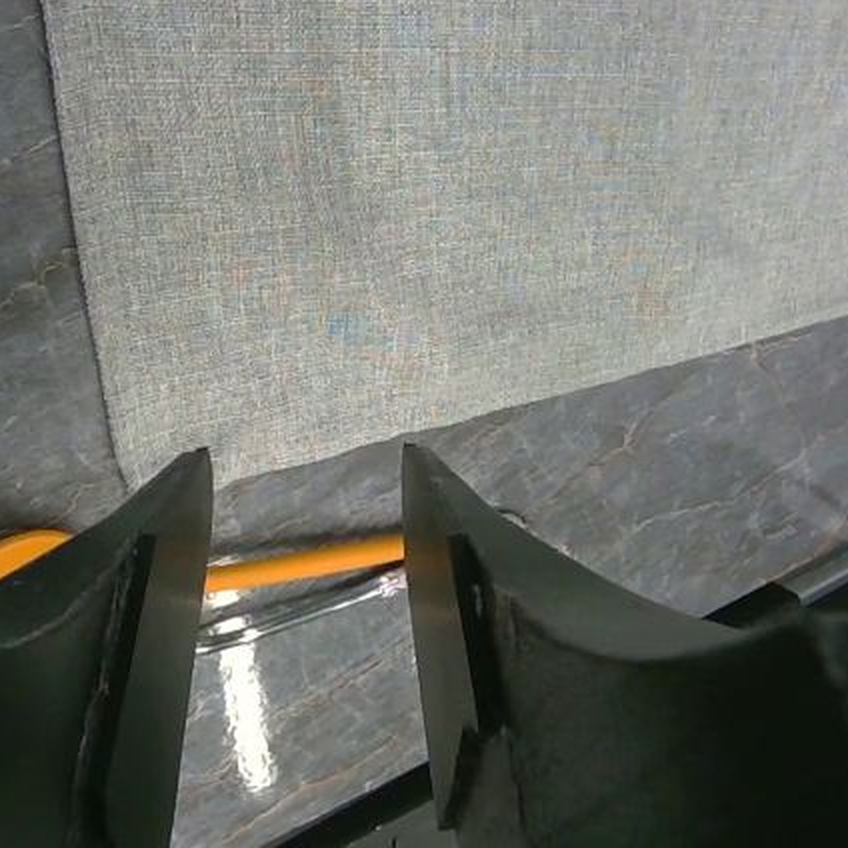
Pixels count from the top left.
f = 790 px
Q1. how far sideways is the cloth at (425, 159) from the tool tip
Give it in millimeters.
A1. right by 32

Q2. How far forward until the jaws are level with the cloth? Give it in millimeters. Leave out the unit.
A2. 97

